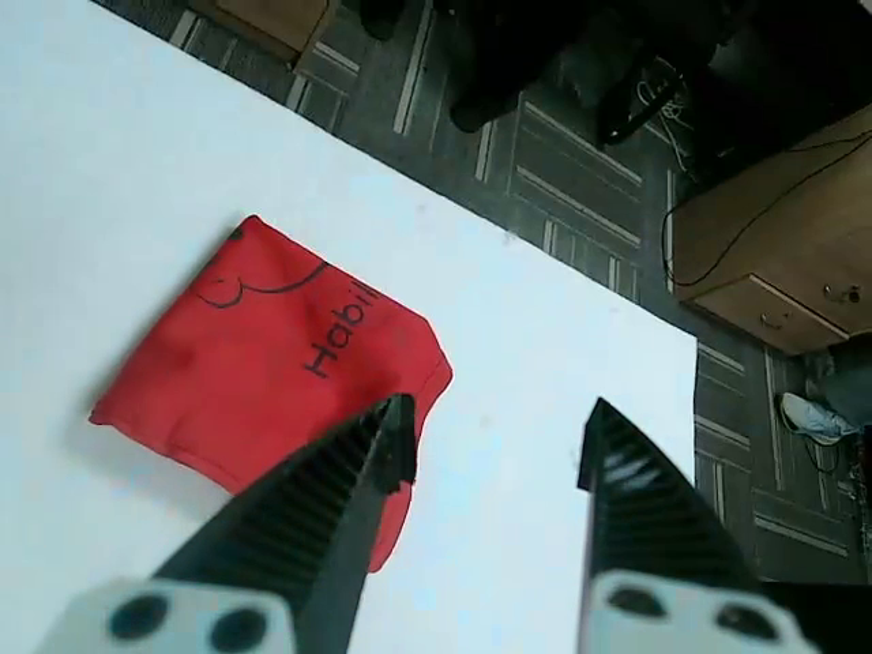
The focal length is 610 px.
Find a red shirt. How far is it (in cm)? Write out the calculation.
Pixel: (277, 346)
Opposite edges: (220, 483), (346, 275)
Apparent size = sqrt((346 - 220)^2 + (483 - 275)^2) = 243 px
Physical size ≈ 13.7 cm
Distance from the camera = focal length * physical size / apparent size = 610 * 13.7 / 243 = 34.4 cm
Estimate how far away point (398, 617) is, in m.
0.34
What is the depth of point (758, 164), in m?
1.71
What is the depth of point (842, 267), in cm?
153.7
